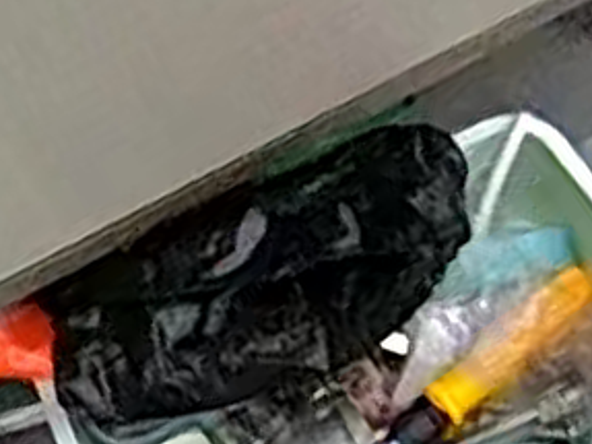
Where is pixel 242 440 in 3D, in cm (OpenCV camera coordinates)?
(-1.9, 7.8, 49.3)

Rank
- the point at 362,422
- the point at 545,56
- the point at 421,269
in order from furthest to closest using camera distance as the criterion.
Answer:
the point at 545,56 > the point at 362,422 > the point at 421,269

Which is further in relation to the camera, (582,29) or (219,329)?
(582,29)

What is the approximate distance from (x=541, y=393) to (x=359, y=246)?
0.323ft

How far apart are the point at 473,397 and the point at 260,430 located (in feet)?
0.250

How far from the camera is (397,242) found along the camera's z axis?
1.440ft

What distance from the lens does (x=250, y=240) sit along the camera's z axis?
1.513 ft

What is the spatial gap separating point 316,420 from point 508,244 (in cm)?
9.2

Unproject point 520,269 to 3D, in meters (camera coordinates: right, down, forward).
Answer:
(0.078, 0.017, 0.494)

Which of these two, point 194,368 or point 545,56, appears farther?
point 545,56

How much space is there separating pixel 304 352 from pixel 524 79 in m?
0.336

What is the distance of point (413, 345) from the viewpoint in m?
0.493

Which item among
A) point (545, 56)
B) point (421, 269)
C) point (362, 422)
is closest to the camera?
point (421, 269)

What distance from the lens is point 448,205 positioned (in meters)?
0.438

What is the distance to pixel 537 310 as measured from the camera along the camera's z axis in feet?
1.612

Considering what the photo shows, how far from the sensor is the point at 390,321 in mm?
443

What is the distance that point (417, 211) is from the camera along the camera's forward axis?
0.436 metres

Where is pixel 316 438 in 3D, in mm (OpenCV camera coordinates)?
(7, 75, 484)

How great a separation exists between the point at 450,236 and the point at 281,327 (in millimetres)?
61

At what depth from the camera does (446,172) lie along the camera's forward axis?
17.82 inches

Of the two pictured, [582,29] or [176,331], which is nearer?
[176,331]

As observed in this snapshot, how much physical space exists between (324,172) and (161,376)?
0.291 ft

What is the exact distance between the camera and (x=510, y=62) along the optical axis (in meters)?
0.743
